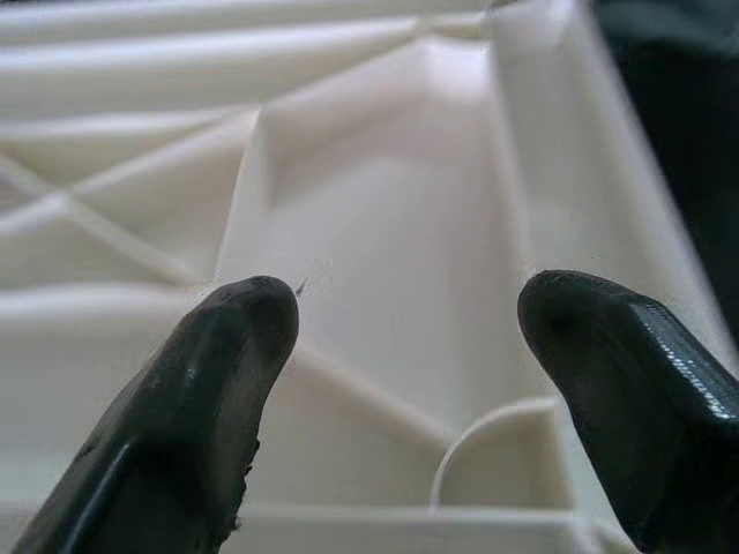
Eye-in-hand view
In the real scene, the point at column 605, row 337 and the point at column 268, row 364 are separated by 2.3in, point to point.
The scene depth at the point at column 625, row 360 is 2.6in.
The point at column 268, row 364 is at a depth of 3.5in.
Along the camera's viewing axis, the point at column 562, row 296 is 3.4in out.
Going straight from the point at column 606, row 305 to the point at column 173, row 380 covers 2.5in.
The range from the camera to the point at column 173, row 380 is 2.4in.
The range from the camera to the point at column 606, row 305 is 2.9in.
